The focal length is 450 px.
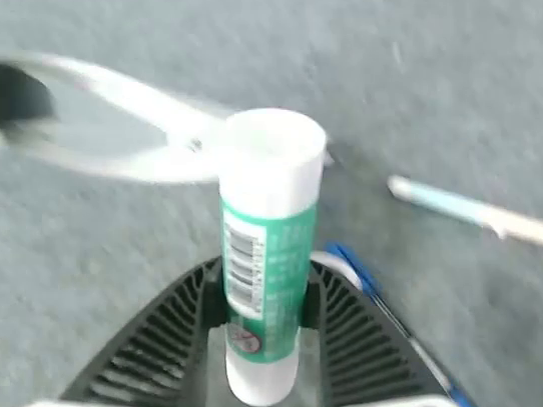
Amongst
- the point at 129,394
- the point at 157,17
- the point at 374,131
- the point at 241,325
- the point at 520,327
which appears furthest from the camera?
the point at 157,17

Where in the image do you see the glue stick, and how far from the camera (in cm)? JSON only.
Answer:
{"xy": [267, 234], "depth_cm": 9.9}

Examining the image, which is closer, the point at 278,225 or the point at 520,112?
the point at 278,225

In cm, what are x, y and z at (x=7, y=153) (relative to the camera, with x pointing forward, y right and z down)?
(42.6, -24.1, -4.6)

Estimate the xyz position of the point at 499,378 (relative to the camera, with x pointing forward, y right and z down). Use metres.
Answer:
(0.252, 0.128, 0.099)

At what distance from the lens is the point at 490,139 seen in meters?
0.320

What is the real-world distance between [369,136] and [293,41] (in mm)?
129

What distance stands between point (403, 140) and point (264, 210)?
0.266 meters

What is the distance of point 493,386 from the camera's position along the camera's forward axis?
0.251 meters

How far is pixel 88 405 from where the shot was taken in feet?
0.257

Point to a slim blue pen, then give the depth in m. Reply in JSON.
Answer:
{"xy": [355, 264], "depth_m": 0.298}

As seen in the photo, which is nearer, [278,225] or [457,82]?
[278,225]

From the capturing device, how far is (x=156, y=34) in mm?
457

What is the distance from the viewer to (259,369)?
0.416 feet

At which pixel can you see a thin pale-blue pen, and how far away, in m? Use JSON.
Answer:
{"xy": [483, 215], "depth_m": 0.295}

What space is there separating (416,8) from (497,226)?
0.220 metres

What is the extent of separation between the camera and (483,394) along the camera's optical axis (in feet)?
0.821

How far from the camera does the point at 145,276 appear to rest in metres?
0.336

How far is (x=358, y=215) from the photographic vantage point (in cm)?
31.7

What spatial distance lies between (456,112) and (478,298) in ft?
0.471
